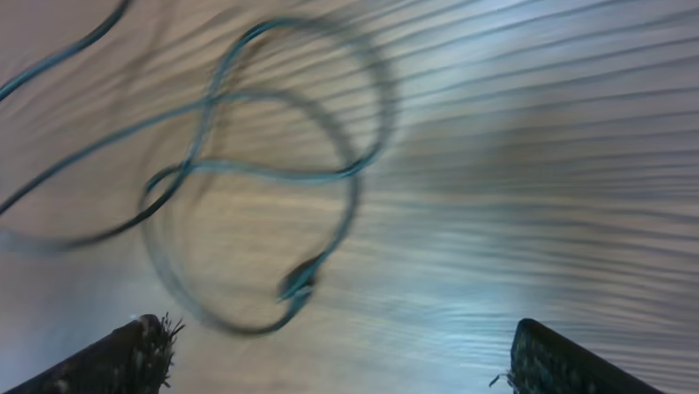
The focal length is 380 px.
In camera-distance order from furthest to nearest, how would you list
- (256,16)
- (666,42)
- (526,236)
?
(256,16)
(526,236)
(666,42)

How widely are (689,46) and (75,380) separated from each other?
230mm

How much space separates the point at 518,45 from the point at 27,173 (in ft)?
1.431

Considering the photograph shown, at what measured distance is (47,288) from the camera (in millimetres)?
404

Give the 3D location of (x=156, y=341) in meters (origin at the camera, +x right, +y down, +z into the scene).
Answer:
(-0.047, 0.035, 0.089)

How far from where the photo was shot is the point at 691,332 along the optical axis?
0.185 m

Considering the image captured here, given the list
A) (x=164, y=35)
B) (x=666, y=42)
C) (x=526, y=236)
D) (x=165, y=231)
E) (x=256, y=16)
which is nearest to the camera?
(x=666, y=42)

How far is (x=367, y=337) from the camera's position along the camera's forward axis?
260mm

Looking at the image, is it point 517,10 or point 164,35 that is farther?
point 164,35

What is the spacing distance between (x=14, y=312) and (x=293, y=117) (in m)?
0.472

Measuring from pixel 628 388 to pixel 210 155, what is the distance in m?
0.259

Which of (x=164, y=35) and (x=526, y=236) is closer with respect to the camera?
(x=526, y=236)

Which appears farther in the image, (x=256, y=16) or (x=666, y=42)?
(x=256, y=16)

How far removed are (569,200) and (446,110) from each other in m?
0.077

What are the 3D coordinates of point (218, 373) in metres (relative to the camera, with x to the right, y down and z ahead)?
(-0.118, 0.159, 0.333)

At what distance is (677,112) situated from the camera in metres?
0.163

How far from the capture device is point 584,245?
192mm

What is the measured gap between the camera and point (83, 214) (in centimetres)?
34.2

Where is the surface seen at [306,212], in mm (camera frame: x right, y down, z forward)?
(-29, 10, 250)

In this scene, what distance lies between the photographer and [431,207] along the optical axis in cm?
21.6

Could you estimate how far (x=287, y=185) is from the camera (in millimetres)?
249

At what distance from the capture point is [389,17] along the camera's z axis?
19.7 centimetres

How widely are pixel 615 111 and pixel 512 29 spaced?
60 millimetres
